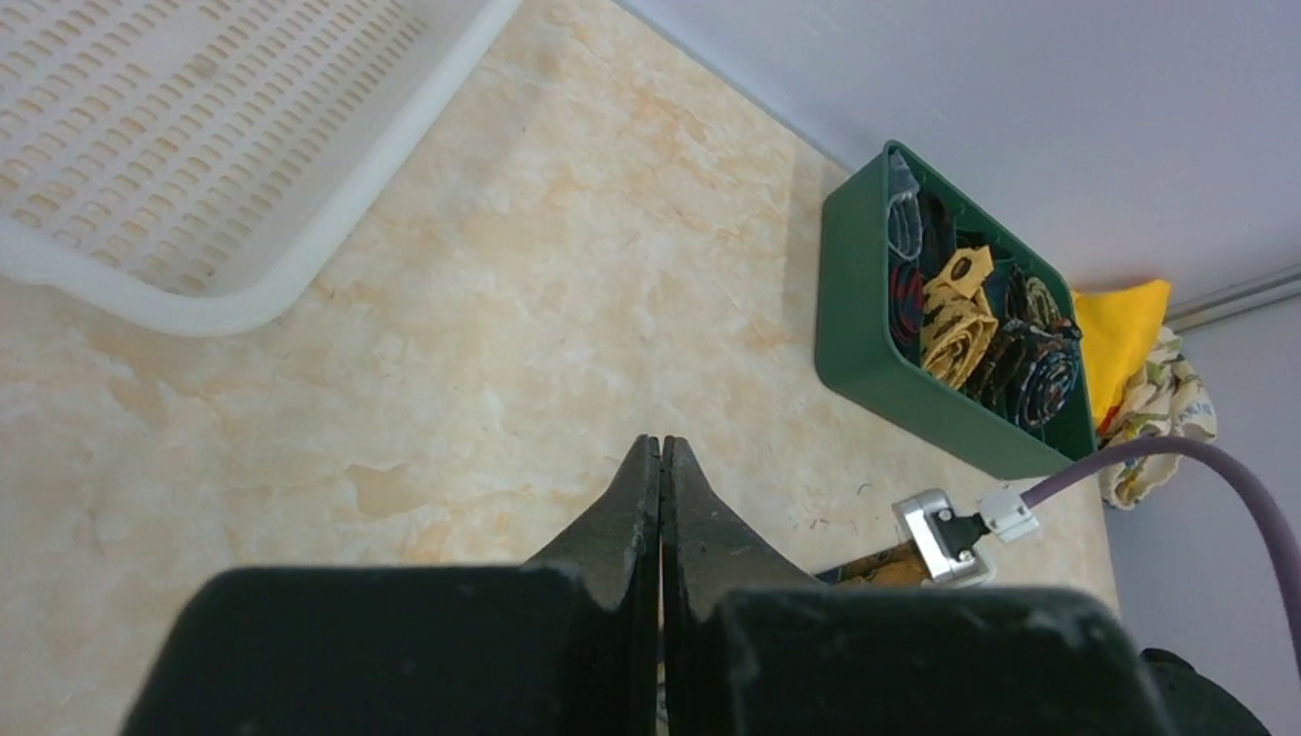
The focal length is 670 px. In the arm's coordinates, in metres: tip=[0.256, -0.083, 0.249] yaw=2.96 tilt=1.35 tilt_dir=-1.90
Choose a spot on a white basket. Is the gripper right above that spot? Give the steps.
White basket: pixel (214, 121)
Going straight down, the gripper lands at: (398, 575)
Offset right in the picture ≈ -0.133 m
Offset up in the picture ≈ 0.216 m
Picture right, in the arm's axes = (cos(yaw), sin(yaw)) = (cos(2.96), sin(2.96)) = (-0.984, 0.181)
Picture up, in the arm's axes = (-sin(yaw), cos(yaw)) = (-0.181, -0.984)
Move = offset right × picture right + offset up × picture up = -0.133 × (-0.984, 0.181) + 0.216 × (-0.181, -0.984) = (0.092, -0.237) m
Goal = tip + move = (0.256, -0.083) + (0.092, -0.237) = (0.348, -0.320) m
Distance to move = √(0.092² + (-0.237)²) = 0.254 m
Lined up (within 0.02 m)? 0.254 ≥ 0.02, so no
